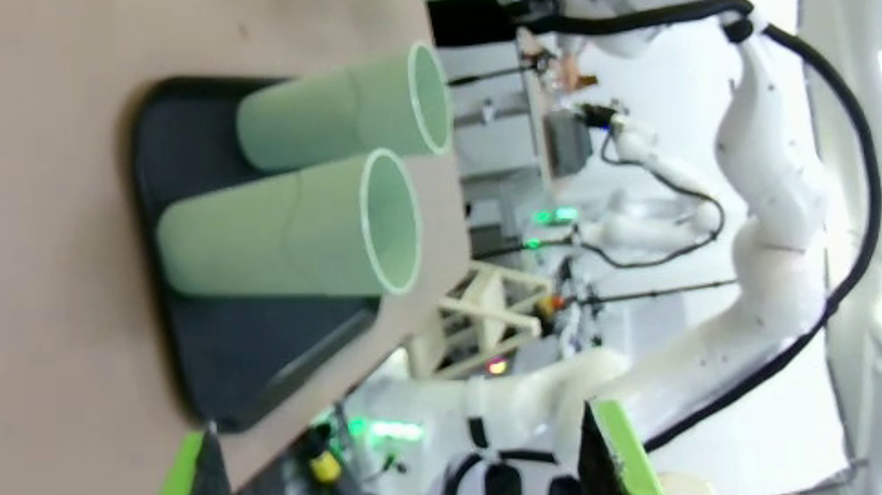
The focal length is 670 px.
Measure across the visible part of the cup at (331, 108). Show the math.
True span ≈ 17.2 cm
Endpoints: (237, 118), (450, 96)
Span in pixels = sqrt((450 - 237)^2 + (118 - 96)^2) = 214 px
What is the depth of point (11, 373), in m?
0.314
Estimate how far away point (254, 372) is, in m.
0.510
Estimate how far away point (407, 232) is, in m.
0.429
